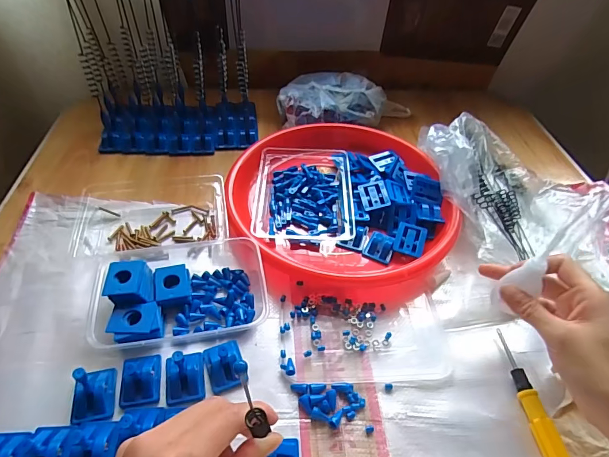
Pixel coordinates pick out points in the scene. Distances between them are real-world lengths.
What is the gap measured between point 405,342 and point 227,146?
0.405 m

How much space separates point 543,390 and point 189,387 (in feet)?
1.103

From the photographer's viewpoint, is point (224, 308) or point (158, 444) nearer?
point (158, 444)

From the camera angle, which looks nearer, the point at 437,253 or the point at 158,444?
the point at 158,444

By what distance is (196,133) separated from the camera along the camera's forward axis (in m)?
0.620

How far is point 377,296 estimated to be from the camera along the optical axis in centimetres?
43.6

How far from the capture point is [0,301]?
1.355 ft

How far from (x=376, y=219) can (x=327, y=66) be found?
1.326 ft

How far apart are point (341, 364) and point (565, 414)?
0.678ft

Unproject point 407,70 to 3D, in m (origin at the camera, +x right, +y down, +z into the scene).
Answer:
(0.208, -0.319, 0.786)

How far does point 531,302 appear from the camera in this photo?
33.4cm

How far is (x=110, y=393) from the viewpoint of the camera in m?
0.347

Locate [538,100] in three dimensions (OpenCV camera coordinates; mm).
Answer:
(614, -336, 1026)

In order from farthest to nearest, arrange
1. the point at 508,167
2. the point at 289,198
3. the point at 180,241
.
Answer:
the point at 508,167 → the point at 289,198 → the point at 180,241

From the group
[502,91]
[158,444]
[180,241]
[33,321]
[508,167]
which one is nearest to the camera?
[158,444]

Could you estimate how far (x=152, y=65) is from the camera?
2.000ft

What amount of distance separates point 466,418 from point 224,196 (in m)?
0.358

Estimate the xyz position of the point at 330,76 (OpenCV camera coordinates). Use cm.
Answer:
(4.6, -26.8, 68.5)

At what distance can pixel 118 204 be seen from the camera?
1.699 ft

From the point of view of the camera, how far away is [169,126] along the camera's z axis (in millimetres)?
634

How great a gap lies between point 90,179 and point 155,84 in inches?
7.29

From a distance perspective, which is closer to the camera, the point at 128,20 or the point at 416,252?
the point at 416,252

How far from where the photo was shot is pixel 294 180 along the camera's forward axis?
546 millimetres
